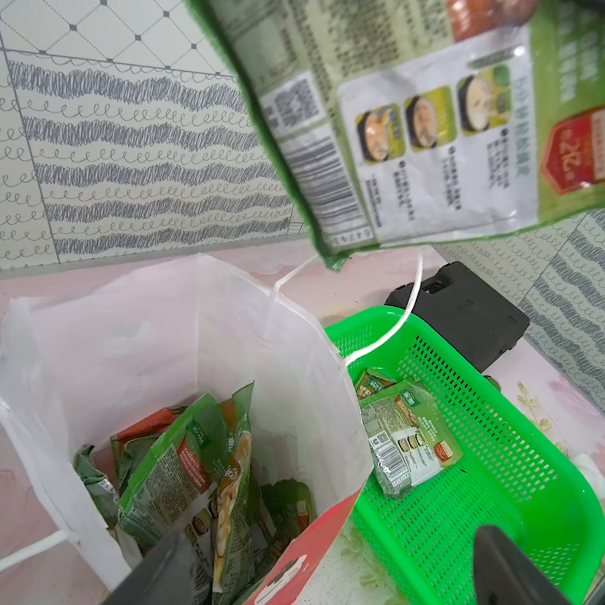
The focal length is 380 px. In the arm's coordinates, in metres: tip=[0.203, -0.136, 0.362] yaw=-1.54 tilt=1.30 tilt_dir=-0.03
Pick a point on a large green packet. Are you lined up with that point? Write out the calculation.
Large green packet: at (445, 117)
Spot straight below the gripper: below the image
Gap right in the image ≈ 0.023 m
Gap up in the image ≈ 0.108 m
Image right, in the arm's axes = (cos(yaw), sin(yaw)) = (cos(-1.54), sin(-1.54)) = (0.031, -1.000)
Image up, in the arm's axes = (-sin(yaw), cos(yaw)) = (1.000, 0.031)
Move = gap right · image right + gap up · image up = 0.023 · (0.031, -1.000) + 0.108 · (1.000, 0.031) = (0.109, -0.020) m
Target = tip + move = (0.203, -0.136) + (0.109, -0.020) = (0.312, -0.156) m
Distance to move = √(0.109² + (-0.020)²) = 0.111 m
Lined up (within 0.02 m)? 0.111 ≥ 0.02, so no
